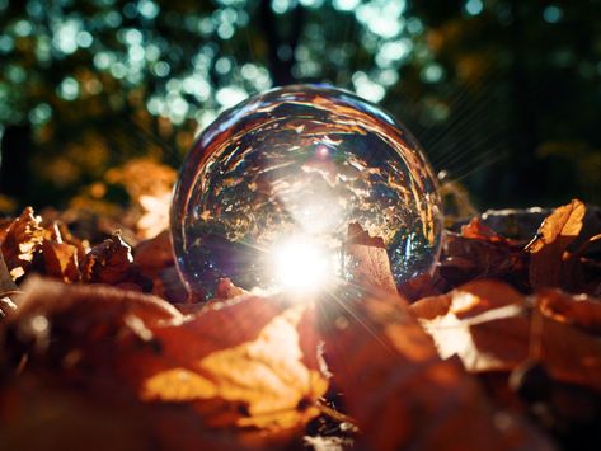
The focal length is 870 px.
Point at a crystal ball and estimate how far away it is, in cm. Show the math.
Position in the image: (300, 192)
Edges: (170, 212), (432, 172)
Size in pixels = sqrt((432 - 170)**2 + (212 - 172)**2) = 265 px
Real size ~ 8.3 cm
Depth = focal length * real size / size in pixels = 870 * 8.3 / 265 = 27.2 cm
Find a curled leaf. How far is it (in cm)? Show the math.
Position in the image: (554, 245)
Edges: (536, 289), (573, 200)
Size in pixels = sqrt((573 - 536)**2 + (289 - 200)**2) = 96 px
Real size ~ 2.6 cm
Depth = focal length * real size / size in pixels = 870 * 2.6 / 96 = 23.6 cm
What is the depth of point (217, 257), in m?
0.266
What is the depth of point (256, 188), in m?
0.272
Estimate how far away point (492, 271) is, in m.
0.254
